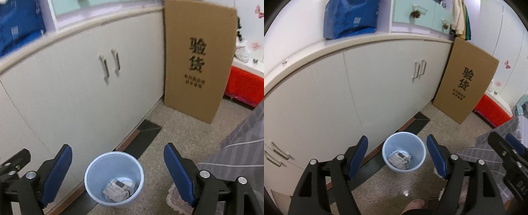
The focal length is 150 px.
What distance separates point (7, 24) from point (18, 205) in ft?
2.383

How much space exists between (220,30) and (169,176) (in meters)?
0.867

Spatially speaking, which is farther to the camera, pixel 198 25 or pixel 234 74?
pixel 234 74

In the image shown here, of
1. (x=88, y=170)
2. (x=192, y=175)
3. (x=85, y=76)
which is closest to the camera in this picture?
(x=192, y=175)

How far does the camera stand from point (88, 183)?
537 millimetres

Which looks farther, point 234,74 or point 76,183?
point 234,74

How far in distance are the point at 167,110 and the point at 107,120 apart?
625 millimetres

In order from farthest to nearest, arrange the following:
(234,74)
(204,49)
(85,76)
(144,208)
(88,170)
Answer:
1. (234,74)
2. (204,49)
3. (144,208)
4. (88,170)
5. (85,76)

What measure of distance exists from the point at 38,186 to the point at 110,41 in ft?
1.846

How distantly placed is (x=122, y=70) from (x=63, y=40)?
12.86 inches

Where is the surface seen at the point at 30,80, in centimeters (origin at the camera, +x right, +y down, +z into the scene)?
(-28.1, -7.9, 33.1)

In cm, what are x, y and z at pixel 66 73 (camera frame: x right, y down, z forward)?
(-21.0, -10.9, 42.5)

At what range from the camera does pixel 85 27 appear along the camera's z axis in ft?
1.356

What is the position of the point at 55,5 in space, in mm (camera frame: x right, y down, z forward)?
(-261, -369, 373)

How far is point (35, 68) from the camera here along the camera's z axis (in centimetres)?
33.1

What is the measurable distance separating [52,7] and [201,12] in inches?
28.25

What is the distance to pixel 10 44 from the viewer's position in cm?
34.1

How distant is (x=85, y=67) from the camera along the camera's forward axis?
0.483 metres

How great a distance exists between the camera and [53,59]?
0.369 m

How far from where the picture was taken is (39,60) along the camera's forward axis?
0.333 metres

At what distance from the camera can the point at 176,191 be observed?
0.454 meters

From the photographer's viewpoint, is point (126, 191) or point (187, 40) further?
point (187, 40)

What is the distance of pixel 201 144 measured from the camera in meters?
0.891
